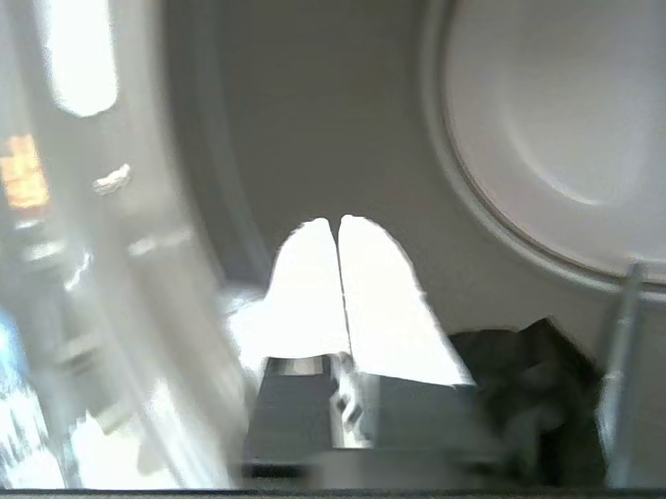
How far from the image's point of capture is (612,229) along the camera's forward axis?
68.5cm

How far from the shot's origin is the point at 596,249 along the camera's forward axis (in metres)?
0.701

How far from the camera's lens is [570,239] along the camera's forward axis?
0.713 metres

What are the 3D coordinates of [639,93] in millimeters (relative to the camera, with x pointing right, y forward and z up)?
(396, 617, 202)

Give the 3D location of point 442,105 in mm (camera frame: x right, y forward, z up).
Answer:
(162, 695, 216)

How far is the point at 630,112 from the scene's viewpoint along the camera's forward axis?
2.058 feet

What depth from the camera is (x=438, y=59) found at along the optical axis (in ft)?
2.236

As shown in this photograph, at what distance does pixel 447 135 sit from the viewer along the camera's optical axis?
0.706 meters

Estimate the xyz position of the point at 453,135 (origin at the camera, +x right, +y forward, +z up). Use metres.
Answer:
(0.183, 0.711, 0.175)

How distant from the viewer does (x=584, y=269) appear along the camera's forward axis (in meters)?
0.692

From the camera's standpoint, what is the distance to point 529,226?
28.82 inches

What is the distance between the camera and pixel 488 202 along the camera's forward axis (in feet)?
2.399

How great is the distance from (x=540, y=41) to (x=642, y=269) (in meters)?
0.346
